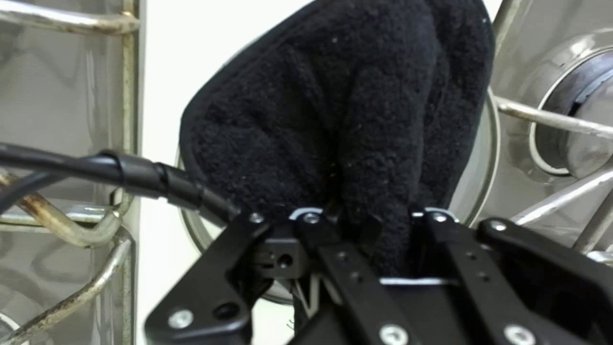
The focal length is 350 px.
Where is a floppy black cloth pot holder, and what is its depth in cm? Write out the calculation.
Location: (330, 115)
Edges: (247, 47), (469, 156)
Apparent size = sqrt((469 - 247)^2 + (156 - 47)^2) = 247 px
True size: about 10.5 cm
Distance from the camera = focal length * true size / apparent size = 350 * 10.5 / 247 = 14.9 cm
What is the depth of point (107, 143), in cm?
18.6
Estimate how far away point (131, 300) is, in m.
0.22
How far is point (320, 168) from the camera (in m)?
0.15
